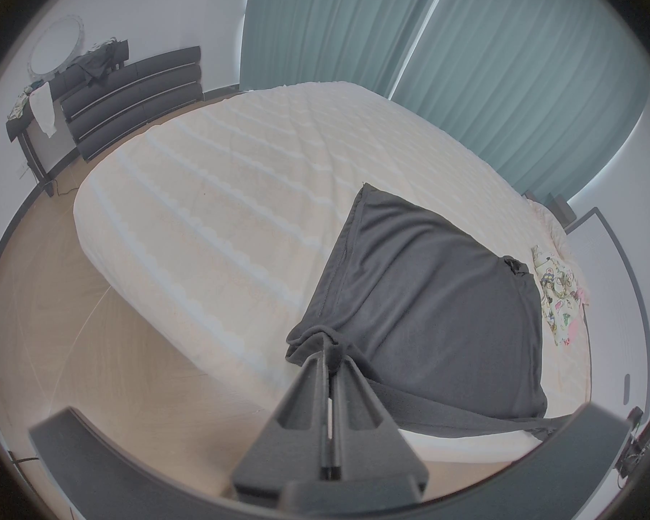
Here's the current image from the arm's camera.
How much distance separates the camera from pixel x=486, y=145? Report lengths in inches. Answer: approx. 40.5 inches
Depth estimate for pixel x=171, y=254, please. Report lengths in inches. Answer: approx. 7.6 inches
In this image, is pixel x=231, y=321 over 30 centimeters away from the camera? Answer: no
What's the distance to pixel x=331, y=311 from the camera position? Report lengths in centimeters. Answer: approx. 20.6 centimeters
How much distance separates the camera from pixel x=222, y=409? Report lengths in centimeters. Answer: approx. 42.5 centimeters
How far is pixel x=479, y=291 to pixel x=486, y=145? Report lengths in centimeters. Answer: approx. 155.6 centimeters
